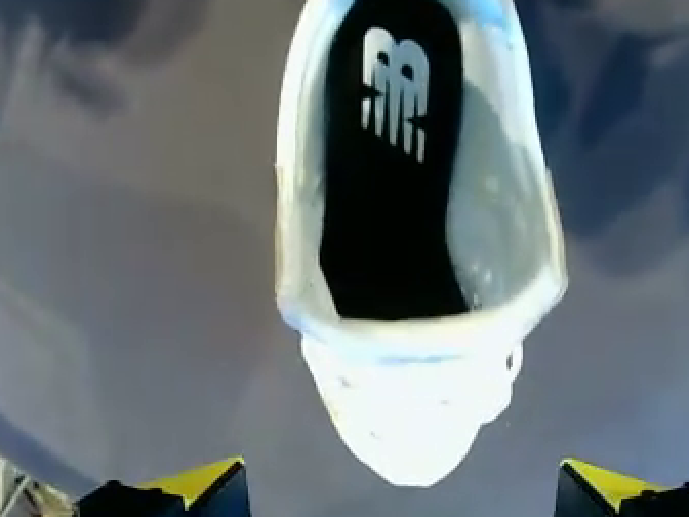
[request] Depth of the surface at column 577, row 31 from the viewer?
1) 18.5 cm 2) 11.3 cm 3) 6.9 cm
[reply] 1
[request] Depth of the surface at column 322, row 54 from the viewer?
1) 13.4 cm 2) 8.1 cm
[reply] 1
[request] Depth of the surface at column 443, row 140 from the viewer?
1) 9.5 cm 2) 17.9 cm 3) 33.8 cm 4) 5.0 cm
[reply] 2
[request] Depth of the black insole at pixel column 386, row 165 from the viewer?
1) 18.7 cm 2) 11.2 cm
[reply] 1
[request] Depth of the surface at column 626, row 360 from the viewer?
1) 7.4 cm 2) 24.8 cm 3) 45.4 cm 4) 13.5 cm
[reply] 2
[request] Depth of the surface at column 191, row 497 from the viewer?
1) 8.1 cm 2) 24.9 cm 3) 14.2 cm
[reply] 1
